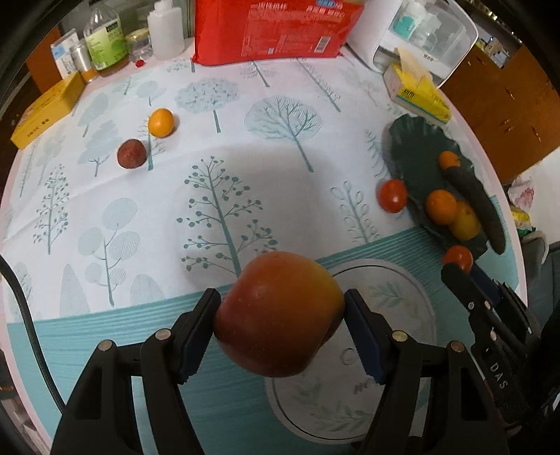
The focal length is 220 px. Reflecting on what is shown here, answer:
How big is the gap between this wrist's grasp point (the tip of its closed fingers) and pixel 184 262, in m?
0.093

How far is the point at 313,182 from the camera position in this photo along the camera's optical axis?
21.7 centimetres

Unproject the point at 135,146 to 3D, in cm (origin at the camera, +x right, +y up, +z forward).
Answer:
(-14.6, 9.2, 16.9)

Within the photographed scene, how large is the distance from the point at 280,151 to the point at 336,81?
8.23 inches

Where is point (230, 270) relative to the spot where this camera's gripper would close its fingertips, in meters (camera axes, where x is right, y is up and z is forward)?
(-0.040, 0.007, 0.048)

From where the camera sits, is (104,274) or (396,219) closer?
(104,274)

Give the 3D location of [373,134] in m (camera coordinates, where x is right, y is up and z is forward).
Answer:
(0.134, 0.146, 0.259)

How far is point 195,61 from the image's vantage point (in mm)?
252

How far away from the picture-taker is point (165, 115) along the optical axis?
0.600 ft

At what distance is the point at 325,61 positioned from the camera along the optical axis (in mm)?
306

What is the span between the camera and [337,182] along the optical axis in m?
0.222

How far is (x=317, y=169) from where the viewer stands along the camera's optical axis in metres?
0.222

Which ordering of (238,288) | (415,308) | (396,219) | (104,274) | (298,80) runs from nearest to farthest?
(238,288) → (104,274) → (415,308) → (396,219) → (298,80)

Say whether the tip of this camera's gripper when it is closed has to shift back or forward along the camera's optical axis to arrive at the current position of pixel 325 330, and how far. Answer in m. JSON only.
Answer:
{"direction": "back", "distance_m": 0.044}

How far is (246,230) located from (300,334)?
126mm

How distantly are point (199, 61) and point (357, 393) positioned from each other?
493 millimetres

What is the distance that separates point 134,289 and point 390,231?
26.6 cm

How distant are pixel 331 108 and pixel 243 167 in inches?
6.50

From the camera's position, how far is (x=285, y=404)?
0.497 ft

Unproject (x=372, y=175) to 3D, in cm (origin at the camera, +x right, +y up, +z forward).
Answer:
(11.3, 7.4, 23.5)

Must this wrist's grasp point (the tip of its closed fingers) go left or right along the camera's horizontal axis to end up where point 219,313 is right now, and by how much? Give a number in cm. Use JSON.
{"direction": "left", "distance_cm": 2.6}

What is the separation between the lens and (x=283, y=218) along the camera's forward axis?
0.655 feet

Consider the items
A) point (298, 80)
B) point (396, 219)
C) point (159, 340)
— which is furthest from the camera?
point (298, 80)

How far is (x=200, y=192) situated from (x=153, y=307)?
0.375ft

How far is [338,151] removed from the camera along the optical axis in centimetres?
23.5

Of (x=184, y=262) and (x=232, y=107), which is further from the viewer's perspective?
(x=232, y=107)
